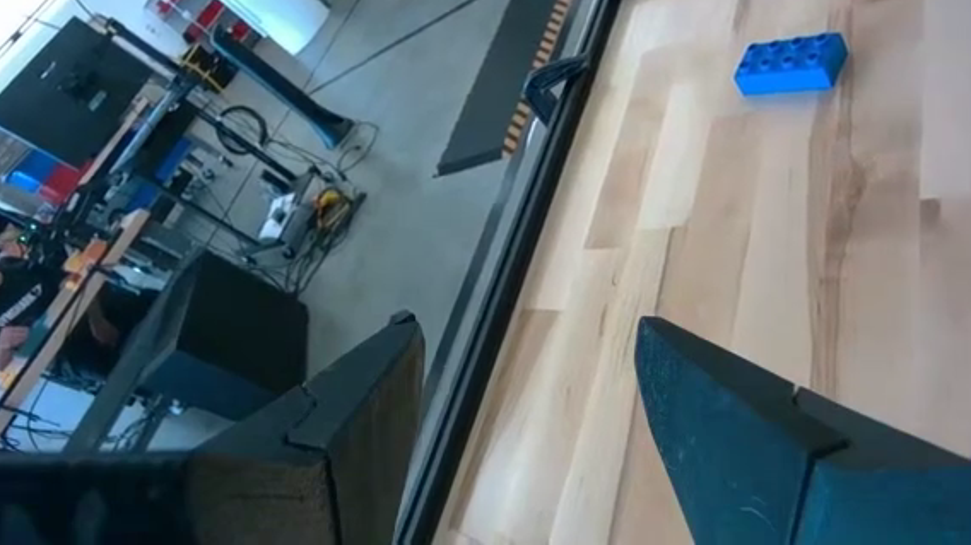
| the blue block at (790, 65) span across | 3.6 centimeters |
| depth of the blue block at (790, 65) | 37.4 centimeters |
